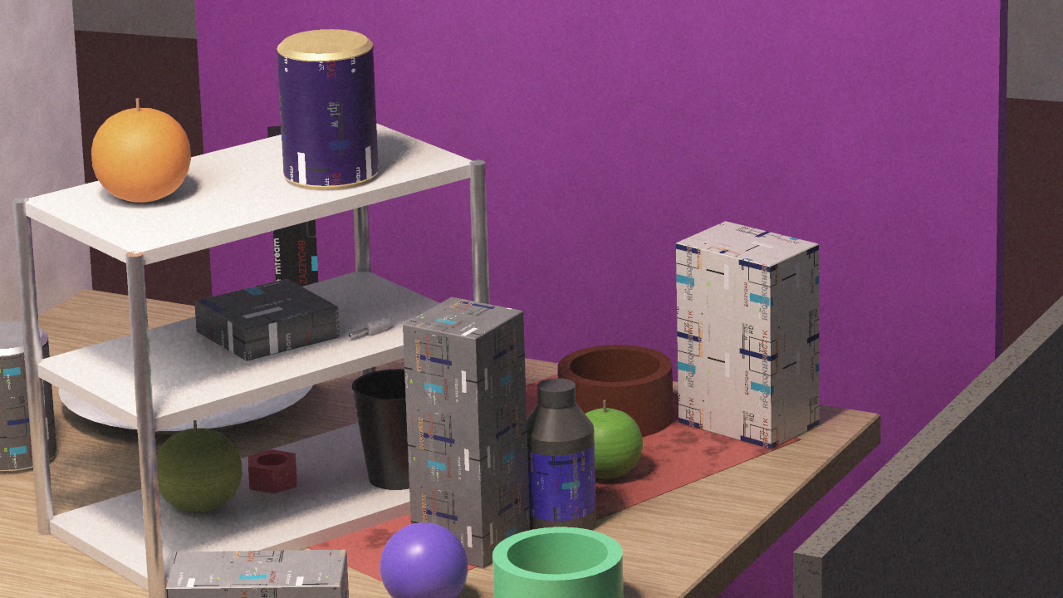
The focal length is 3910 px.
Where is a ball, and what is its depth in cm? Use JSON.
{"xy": [423, 563], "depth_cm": 292.3}
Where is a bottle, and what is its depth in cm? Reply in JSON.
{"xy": [560, 459], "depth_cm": 305.6}
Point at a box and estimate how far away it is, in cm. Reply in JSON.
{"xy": [467, 423], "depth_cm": 299.3}
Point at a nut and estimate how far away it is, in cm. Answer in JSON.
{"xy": [272, 471], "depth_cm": 314.5}
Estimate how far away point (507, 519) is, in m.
3.048
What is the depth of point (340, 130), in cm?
300.7
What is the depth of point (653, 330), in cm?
367.8
